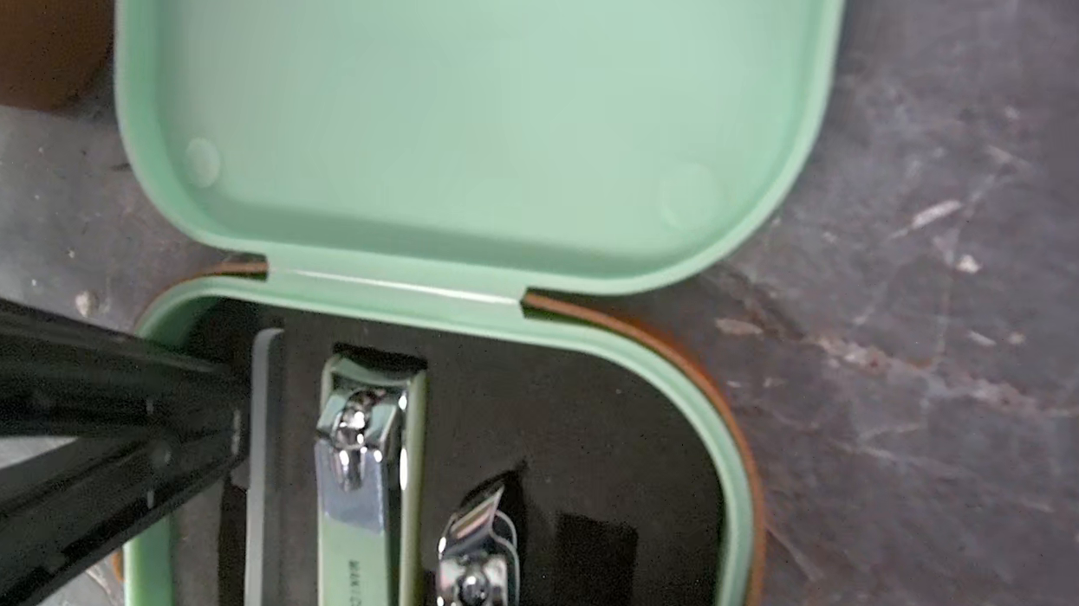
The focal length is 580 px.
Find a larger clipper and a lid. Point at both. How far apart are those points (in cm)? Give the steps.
Larger clipper: at (361, 529), depth: about 9.9 cm
Lid: at (473, 24), depth: about 8.7 cm
Offset in the image plane: about 7.6 cm
Depth offset = 9.9 - 8.7 = 1.2 cm
Distance = sqrt(offset in the image plane^2 + depth offset^2) = sqrt(7.6^2 + 1.2^2) = 7.7 cm
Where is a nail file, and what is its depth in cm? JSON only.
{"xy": [261, 565], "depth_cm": 11.1}
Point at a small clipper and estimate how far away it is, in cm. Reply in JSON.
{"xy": [477, 594], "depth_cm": 8.7}
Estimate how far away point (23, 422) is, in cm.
7.9
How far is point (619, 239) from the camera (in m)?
0.087
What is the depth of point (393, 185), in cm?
9.6
